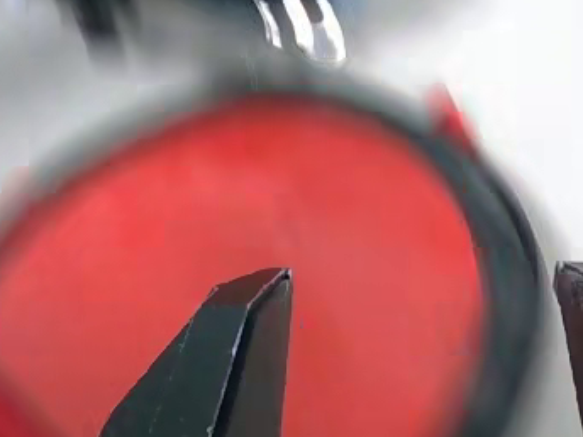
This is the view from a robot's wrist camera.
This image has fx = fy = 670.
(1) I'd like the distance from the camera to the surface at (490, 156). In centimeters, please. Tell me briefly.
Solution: Relative to the camera, the surface at (490, 156) sits at a depth of 23.7 centimeters.
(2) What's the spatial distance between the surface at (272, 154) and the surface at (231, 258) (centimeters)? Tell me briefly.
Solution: The surface at (231, 258) lies at a distance from the surface at (272, 154) of about 4.3 centimeters.
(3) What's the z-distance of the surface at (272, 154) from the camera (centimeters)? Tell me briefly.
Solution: The estimated depth of the surface at (272, 154) from the camera is 25.0 centimeters.
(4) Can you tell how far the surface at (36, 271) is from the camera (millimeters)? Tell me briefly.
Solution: The surface at (36, 271) is at a depth of 247 millimeters.
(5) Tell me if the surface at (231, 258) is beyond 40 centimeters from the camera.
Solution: nope
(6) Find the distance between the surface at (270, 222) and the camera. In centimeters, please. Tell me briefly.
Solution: From the lens, the surface at (270, 222) is about 23.5 centimeters away.
